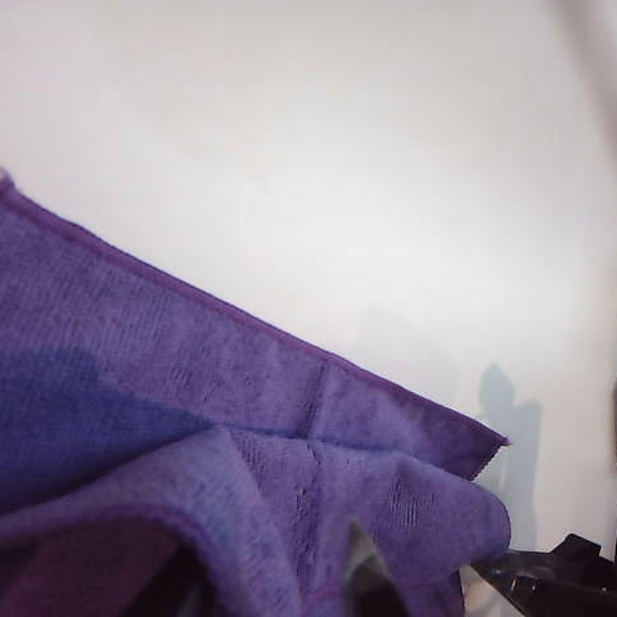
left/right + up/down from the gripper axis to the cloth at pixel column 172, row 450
0.038 m to the left, 0.035 m down
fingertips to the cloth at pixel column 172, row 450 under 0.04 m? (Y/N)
N
